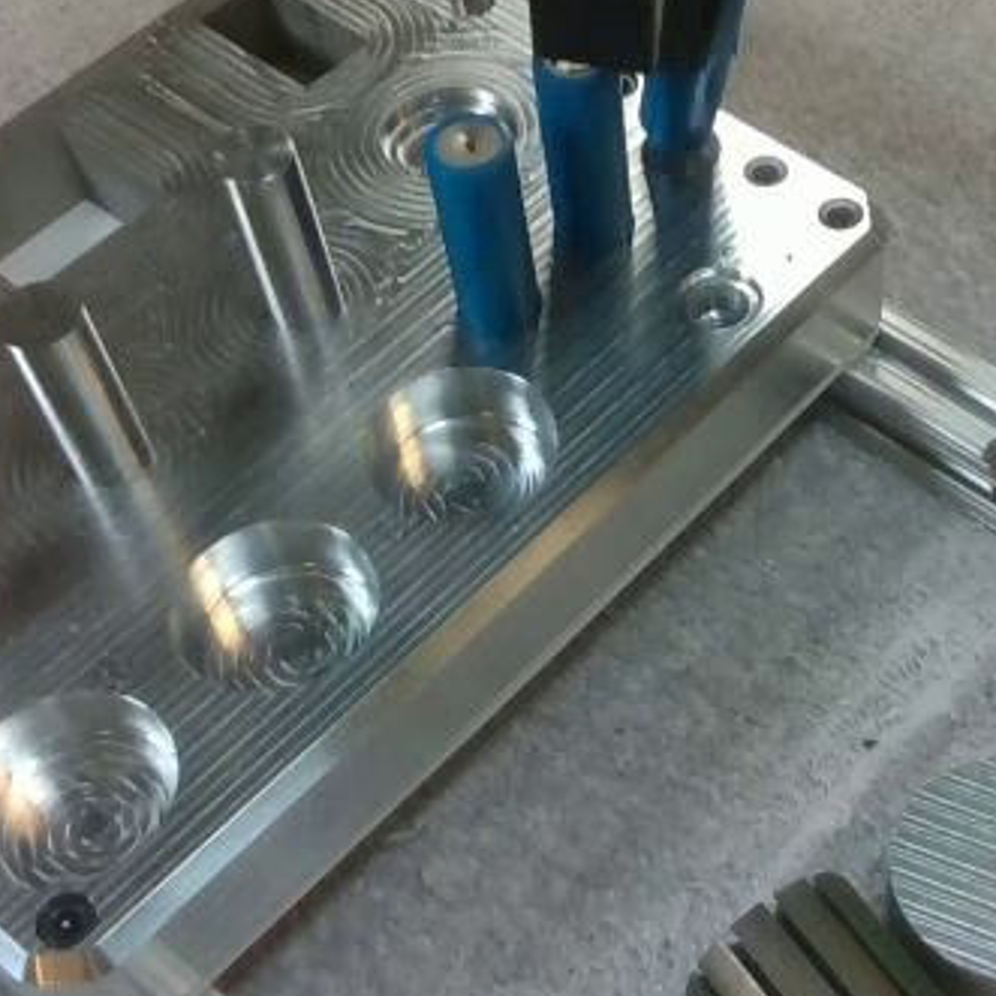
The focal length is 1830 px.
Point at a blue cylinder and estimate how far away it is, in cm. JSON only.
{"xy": [467, 148], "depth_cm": 35.0}
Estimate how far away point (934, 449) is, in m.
0.419
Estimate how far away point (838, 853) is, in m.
0.380
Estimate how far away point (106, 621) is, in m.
0.350
